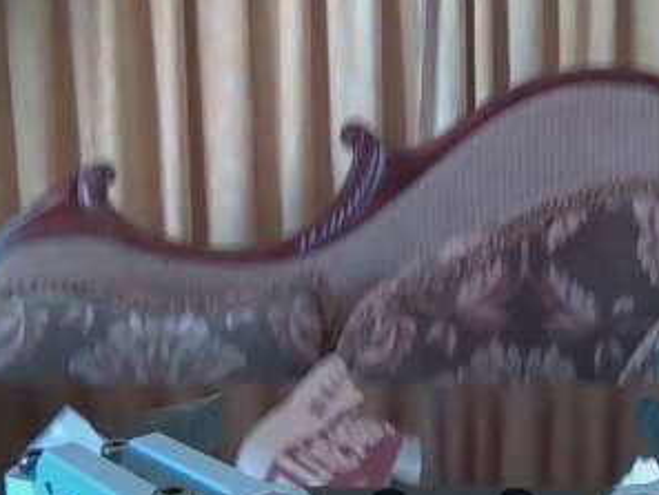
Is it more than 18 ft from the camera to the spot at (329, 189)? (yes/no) No
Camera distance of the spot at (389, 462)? Close to 1.4 ft.
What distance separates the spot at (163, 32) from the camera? I'd estimate 7.7 ft.
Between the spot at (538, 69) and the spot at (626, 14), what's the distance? Around 0.9 ft, point to point.
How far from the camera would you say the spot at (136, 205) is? Approximately 8.1 ft.
